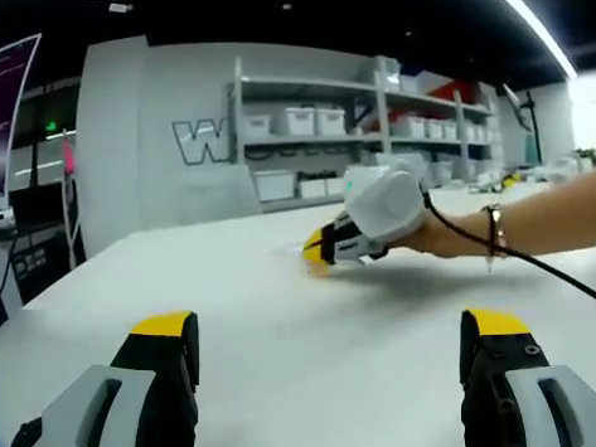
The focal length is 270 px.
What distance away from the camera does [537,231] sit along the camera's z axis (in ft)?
0.682

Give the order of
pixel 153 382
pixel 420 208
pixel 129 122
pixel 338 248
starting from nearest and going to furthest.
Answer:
pixel 153 382 < pixel 420 208 < pixel 338 248 < pixel 129 122

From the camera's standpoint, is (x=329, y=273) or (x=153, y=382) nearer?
(x=153, y=382)

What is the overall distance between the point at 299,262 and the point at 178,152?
7.043ft

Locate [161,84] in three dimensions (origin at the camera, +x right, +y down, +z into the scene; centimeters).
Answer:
(-133.7, -125.7, 204.2)

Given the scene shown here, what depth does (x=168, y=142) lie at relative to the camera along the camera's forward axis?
6.991 feet

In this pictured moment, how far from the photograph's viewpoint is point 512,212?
0.762 feet

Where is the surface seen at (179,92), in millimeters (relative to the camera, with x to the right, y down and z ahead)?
(-1169, -1202, 2143)

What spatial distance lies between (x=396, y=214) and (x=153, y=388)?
23.5 cm

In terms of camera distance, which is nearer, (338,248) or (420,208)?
(420,208)

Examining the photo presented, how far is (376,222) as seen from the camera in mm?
250

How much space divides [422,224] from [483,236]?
0.074 metres

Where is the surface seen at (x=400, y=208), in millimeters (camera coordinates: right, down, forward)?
(95, -14, 238)

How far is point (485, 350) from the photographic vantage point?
65 millimetres

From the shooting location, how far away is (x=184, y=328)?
0.099m

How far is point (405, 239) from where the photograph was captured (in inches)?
11.46

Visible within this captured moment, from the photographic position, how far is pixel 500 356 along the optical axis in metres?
0.060

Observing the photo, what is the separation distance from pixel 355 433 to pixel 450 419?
0.058 meters

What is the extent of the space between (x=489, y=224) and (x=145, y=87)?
2.693 metres

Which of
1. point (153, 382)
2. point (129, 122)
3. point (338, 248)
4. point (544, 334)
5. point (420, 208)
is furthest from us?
point (129, 122)

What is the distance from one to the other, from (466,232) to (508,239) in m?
0.053

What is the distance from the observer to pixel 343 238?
361 millimetres

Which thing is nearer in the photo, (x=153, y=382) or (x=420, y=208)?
(x=153, y=382)
